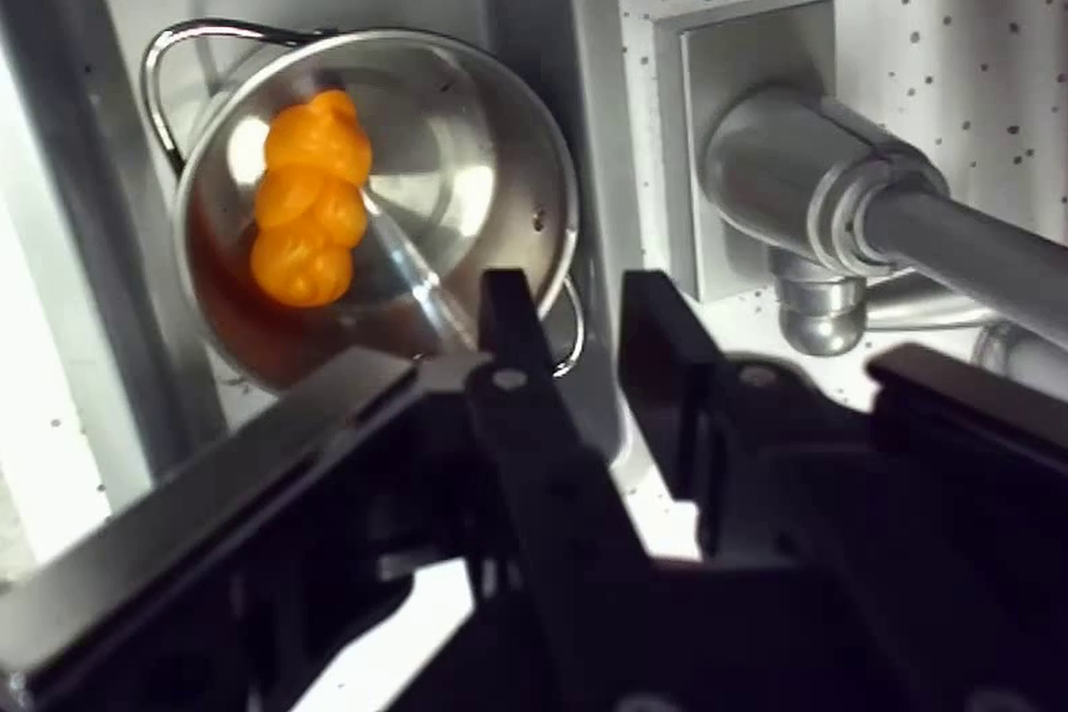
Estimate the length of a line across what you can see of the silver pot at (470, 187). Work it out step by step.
Physical size: about 12.5 cm
Edge pixels: (175, 207), (574, 186)
Size in pixels = sqrt((574 - 175)^2 + (207 - 186)^2) = 400 px
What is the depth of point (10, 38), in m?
0.266
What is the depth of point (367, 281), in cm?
34.7
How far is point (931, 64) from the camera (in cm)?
34.5
